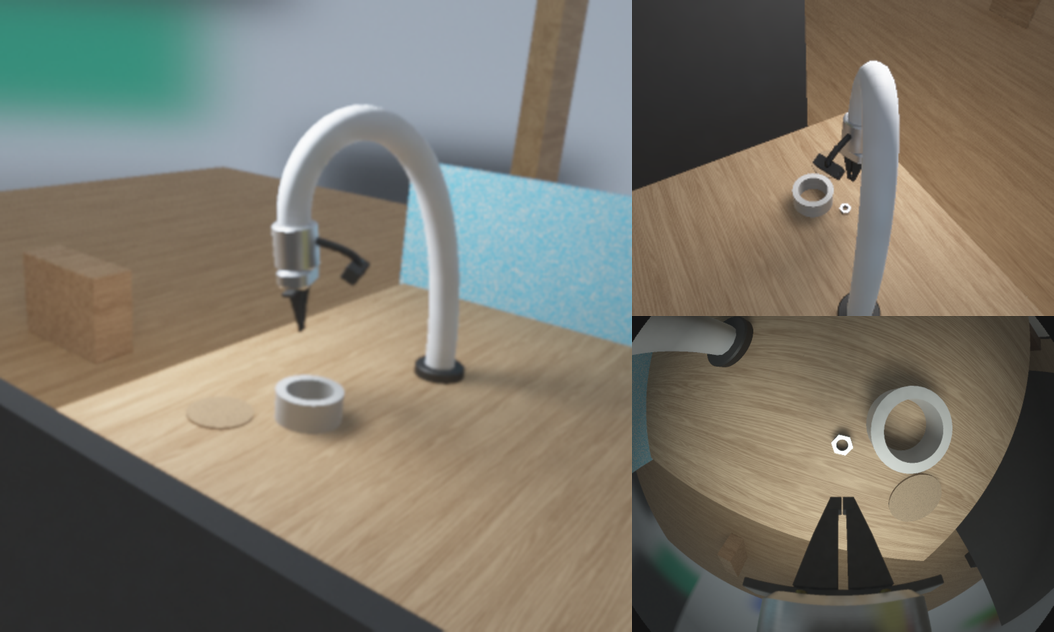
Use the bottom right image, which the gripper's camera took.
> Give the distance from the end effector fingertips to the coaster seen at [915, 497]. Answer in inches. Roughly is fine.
7 inches
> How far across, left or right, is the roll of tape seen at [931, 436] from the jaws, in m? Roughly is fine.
0.12 meters right
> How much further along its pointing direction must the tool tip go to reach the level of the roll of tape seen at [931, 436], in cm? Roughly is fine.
8 centimeters
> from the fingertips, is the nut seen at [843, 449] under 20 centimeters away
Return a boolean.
true
